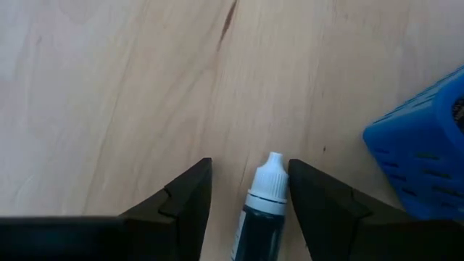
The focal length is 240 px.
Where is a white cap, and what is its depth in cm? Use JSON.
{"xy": [266, 198], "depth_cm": 9.9}
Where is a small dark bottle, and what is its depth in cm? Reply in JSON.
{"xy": [258, 235], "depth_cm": 9.7}
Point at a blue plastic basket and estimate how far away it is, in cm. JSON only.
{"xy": [415, 137], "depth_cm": 7.4}
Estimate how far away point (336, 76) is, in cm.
12.5
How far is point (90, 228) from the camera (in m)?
0.033
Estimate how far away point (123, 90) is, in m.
0.112
